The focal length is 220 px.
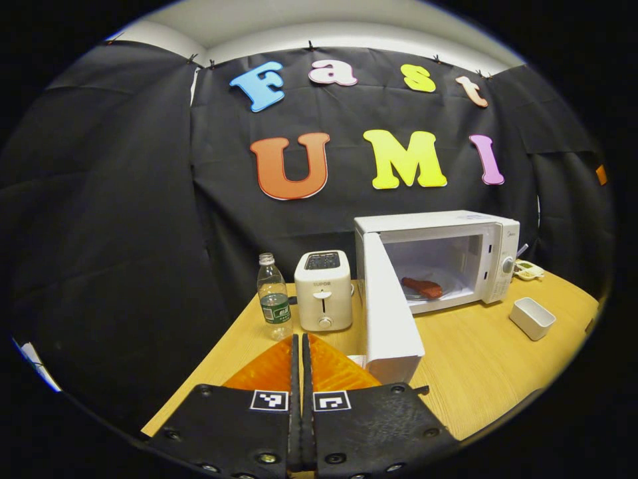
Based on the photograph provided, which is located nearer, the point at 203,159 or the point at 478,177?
the point at 203,159

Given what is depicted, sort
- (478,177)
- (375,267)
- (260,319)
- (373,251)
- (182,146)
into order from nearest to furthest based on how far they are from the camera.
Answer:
(375,267) → (373,251) → (260,319) → (182,146) → (478,177)

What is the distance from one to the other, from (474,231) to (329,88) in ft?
2.78

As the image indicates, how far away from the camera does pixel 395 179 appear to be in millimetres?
784

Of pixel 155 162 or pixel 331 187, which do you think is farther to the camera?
pixel 331 187

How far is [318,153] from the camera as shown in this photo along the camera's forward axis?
2.474 ft

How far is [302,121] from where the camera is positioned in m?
0.73

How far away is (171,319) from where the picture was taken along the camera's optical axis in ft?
1.85

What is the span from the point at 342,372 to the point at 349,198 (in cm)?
75.2

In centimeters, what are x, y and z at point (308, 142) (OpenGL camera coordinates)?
(-3.7, 42.5, -74.5)

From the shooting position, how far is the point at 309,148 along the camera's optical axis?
74.8 centimetres

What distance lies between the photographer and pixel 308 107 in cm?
72.4

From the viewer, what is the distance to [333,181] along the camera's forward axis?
778mm

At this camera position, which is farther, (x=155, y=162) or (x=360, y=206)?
(x=360, y=206)

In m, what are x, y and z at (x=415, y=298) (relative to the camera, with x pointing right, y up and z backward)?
(0.236, -0.161, -0.464)

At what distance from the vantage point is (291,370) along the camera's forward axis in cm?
9.2

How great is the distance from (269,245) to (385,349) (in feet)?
2.35

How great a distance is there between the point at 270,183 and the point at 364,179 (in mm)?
361

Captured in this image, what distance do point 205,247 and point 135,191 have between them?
1.182ft

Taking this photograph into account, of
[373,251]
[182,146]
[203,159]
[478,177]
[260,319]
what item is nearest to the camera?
[373,251]

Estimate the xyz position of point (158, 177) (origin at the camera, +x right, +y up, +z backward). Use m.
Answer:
(-0.525, 0.237, -0.526)

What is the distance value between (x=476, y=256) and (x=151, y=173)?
0.97 meters

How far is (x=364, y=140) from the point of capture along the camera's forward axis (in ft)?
2.48
